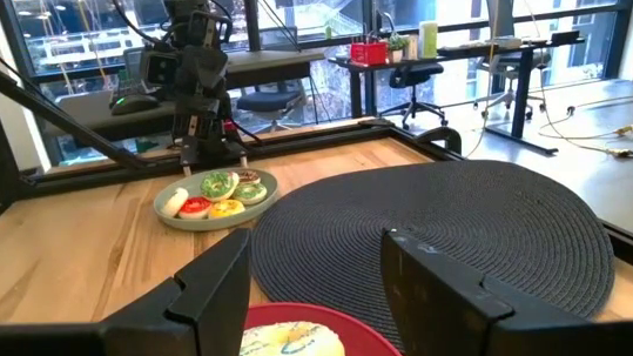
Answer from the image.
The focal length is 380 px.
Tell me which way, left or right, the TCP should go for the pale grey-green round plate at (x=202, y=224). left
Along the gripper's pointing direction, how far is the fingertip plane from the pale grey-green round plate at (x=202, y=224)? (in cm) 34.6
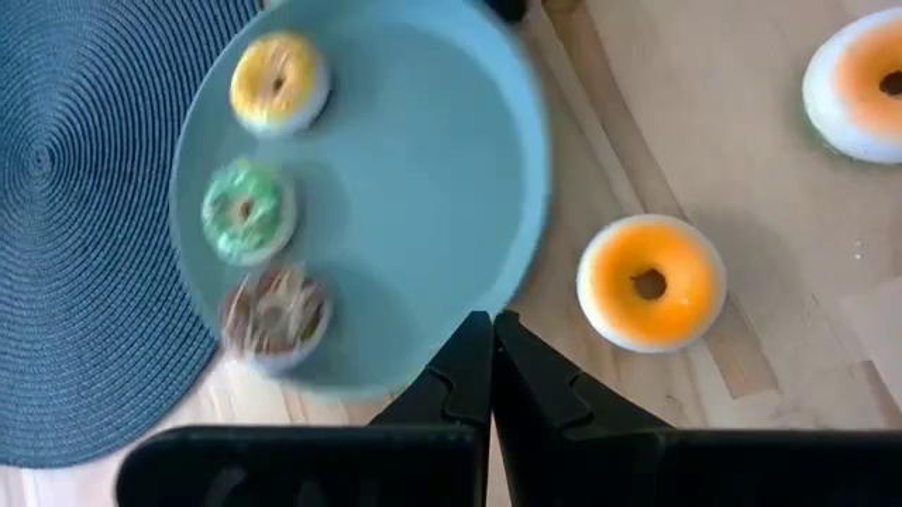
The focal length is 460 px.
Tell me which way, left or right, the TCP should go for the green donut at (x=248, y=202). left
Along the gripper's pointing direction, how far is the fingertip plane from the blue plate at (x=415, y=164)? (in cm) 11.5
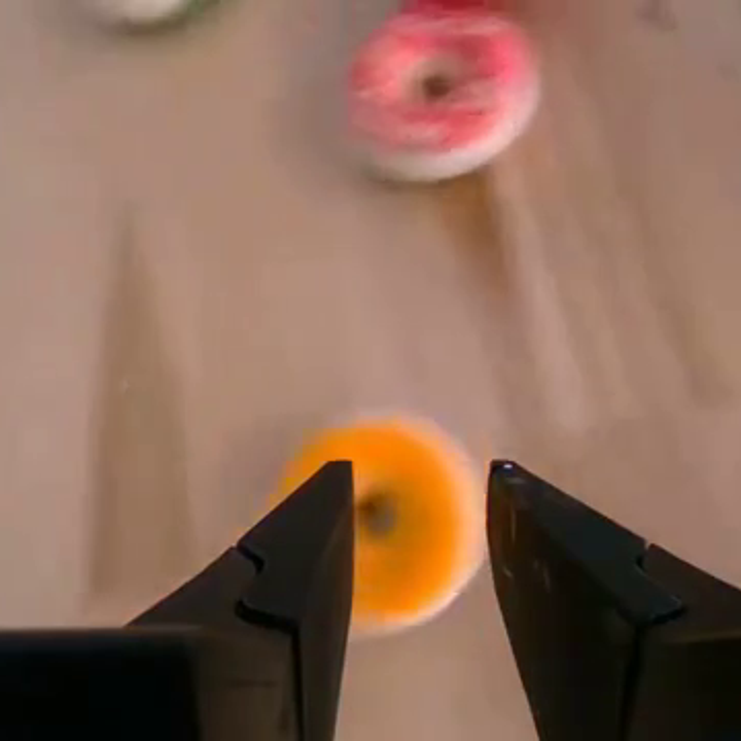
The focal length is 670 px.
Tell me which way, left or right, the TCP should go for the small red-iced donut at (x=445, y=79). right
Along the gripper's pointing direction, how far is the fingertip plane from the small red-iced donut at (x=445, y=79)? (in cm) 8.3
